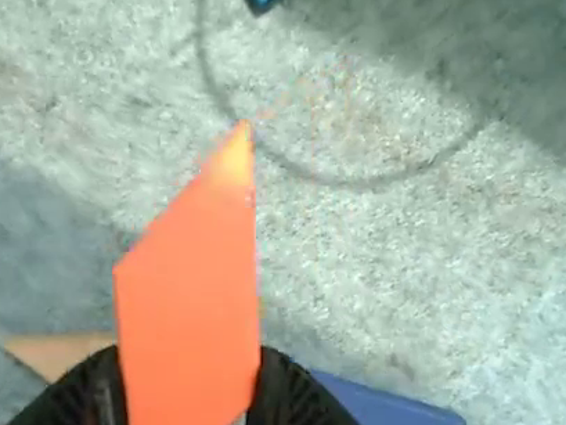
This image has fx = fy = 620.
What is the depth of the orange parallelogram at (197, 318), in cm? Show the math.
Real span ≈ 2.7 cm
Endpoints: (115, 321), (259, 316)
Apparent span = √((259 - 115)² + (321 - 316)²) = 144 px
Depth = focal length × real span / apparent span = 620 × 2.7 / 144 = 11.6 cm
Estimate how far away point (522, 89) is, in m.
0.19
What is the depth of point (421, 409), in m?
0.20
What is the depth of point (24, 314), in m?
0.19
